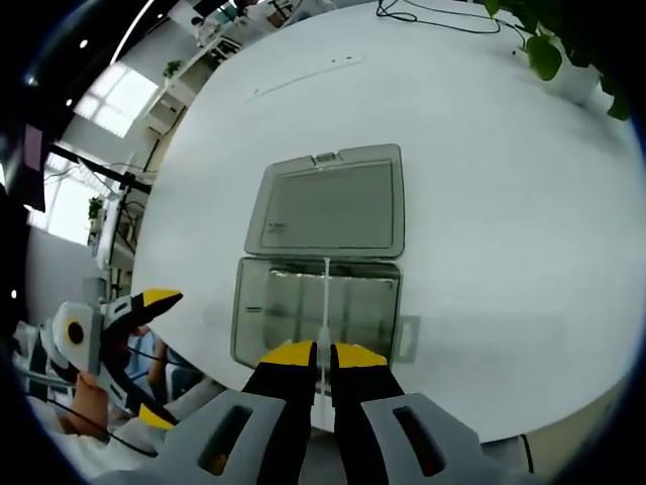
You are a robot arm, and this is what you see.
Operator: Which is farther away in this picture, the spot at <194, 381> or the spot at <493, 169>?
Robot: the spot at <194, 381>
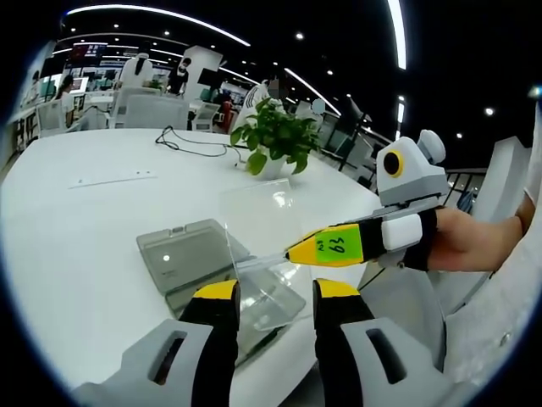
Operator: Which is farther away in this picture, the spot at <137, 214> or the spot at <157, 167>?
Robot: the spot at <157, 167>
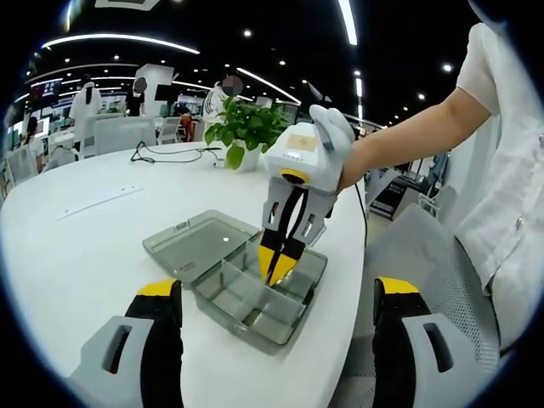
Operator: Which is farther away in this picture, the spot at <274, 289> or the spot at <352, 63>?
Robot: the spot at <352, 63>
